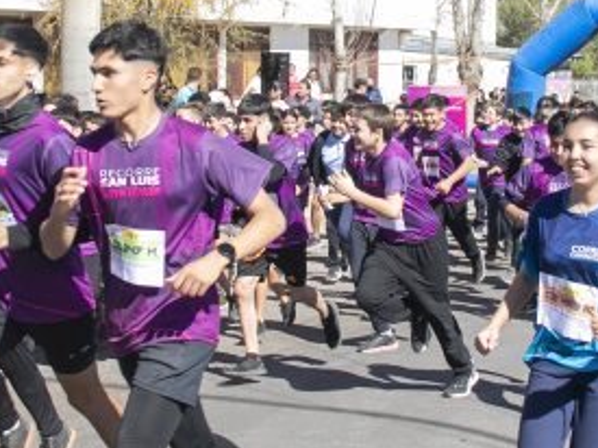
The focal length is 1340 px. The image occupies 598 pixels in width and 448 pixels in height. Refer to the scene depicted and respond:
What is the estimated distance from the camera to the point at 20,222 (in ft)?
17.9

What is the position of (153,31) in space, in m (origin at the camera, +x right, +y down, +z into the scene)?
(-0.52, -0.69, 4.80)

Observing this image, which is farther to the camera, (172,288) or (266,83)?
(266,83)

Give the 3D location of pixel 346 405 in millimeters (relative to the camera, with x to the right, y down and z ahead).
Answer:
(296, 1114, 8304)

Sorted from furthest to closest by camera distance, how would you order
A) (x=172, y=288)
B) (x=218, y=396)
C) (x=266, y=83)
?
(x=266, y=83)
(x=218, y=396)
(x=172, y=288)

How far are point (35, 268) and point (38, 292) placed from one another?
0.32ft

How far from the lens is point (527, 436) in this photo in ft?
16.4

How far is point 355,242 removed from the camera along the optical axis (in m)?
10.1

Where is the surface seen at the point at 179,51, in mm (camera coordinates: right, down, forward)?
(-2072, -3000, 23215)

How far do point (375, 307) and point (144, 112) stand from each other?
4.60 metres

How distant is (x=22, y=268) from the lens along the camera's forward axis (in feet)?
18.0

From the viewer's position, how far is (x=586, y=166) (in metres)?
4.96

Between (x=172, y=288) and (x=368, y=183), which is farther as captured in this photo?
(x=368, y=183)

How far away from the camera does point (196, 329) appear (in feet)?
15.4

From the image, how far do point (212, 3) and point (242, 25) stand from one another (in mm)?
7117

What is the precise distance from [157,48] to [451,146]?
732cm

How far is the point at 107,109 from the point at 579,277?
187 cm

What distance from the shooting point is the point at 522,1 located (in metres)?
62.6

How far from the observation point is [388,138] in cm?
899

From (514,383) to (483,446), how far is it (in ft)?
5.84

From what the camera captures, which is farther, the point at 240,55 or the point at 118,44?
the point at 240,55

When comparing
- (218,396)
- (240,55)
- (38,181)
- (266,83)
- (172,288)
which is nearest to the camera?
(172,288)

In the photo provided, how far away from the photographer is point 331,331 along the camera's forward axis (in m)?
9.78
